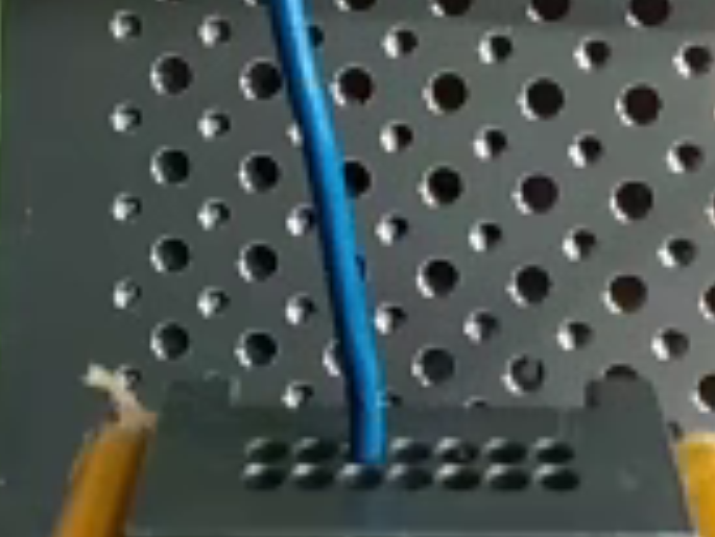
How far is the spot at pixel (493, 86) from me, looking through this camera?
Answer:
~0.325 metres
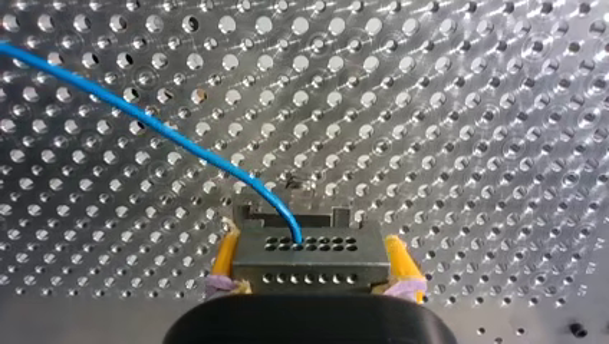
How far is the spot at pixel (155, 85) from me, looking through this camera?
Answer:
~0.255 metres
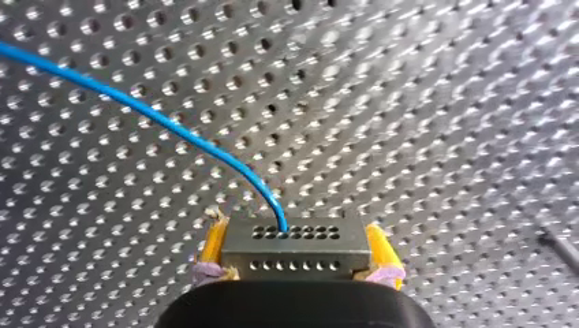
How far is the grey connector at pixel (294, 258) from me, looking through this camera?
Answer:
~0.140 metres
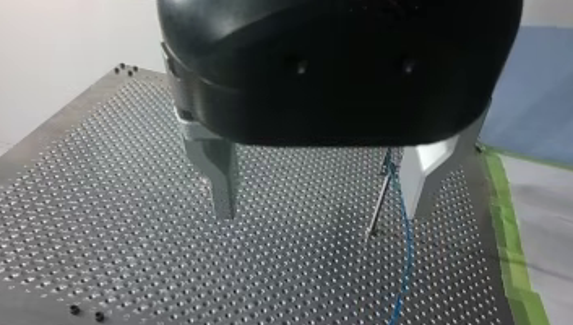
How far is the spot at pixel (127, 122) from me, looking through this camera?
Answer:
~0.925 metres
